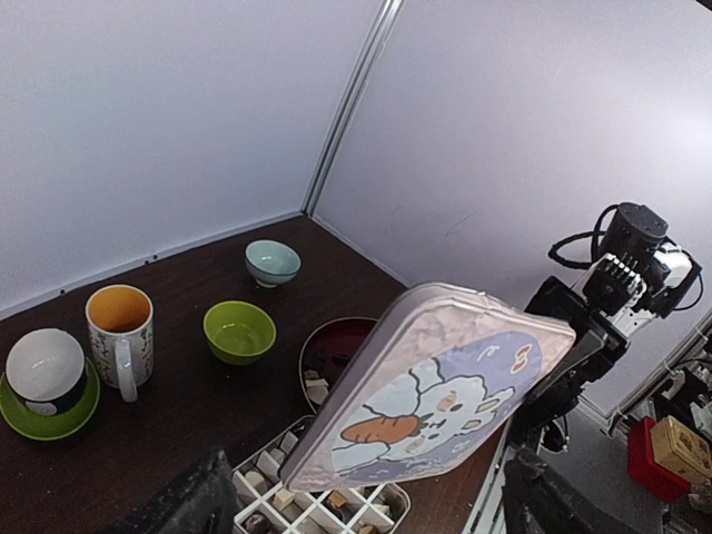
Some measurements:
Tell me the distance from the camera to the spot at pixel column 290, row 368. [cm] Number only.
58.6
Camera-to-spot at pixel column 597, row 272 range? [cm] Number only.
24.3
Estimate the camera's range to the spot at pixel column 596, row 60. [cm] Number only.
58.7
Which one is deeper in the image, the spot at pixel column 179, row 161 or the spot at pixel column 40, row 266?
spot at pixel column 179, row 161
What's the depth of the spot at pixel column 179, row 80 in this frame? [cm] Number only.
50.0
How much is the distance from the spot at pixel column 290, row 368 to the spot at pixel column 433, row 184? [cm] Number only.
54.8
